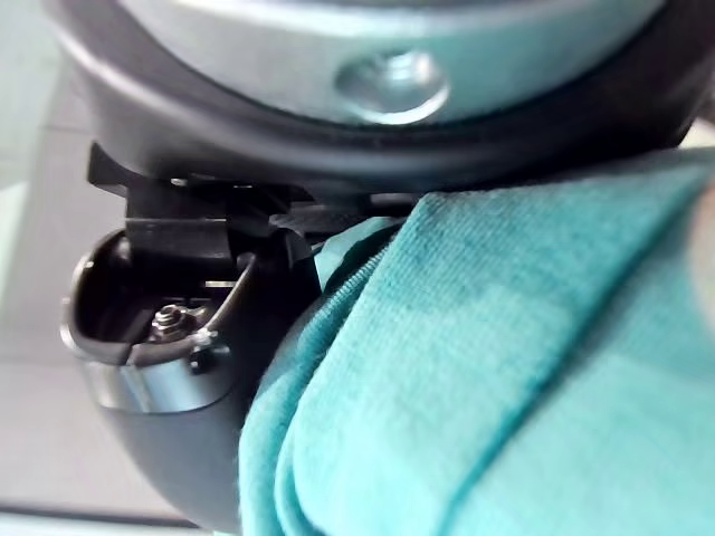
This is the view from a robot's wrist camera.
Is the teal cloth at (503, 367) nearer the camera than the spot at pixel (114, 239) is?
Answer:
Yes
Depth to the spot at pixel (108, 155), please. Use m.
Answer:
0.061
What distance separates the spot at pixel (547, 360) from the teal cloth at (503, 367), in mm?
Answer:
5
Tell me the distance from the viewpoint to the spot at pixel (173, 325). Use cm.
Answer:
6.1
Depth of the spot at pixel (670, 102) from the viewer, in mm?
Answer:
48
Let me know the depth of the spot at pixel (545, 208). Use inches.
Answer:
1.8
